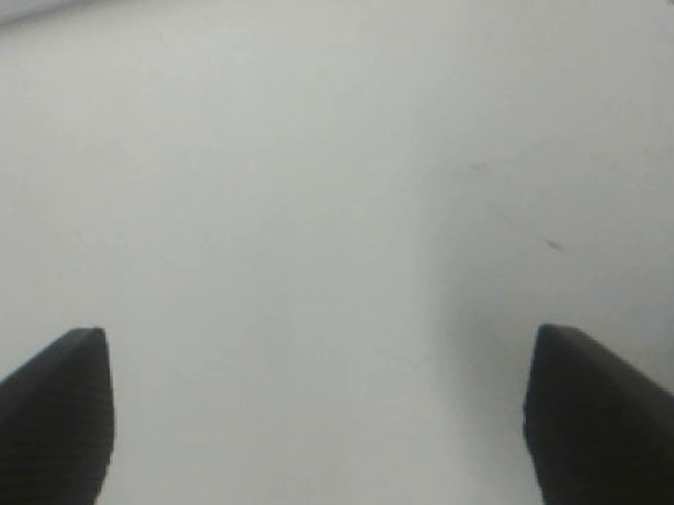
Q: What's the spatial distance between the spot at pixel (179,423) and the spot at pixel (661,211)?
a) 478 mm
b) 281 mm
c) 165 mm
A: c
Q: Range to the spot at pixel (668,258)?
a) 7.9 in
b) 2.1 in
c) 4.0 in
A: a
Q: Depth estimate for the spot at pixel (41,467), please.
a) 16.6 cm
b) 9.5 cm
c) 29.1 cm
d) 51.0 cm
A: b
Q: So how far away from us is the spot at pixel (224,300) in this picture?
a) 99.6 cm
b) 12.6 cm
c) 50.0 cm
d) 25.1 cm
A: d
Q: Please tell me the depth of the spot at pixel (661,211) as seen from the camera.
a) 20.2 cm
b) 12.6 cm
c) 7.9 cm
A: a
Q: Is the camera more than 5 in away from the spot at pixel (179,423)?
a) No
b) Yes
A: b
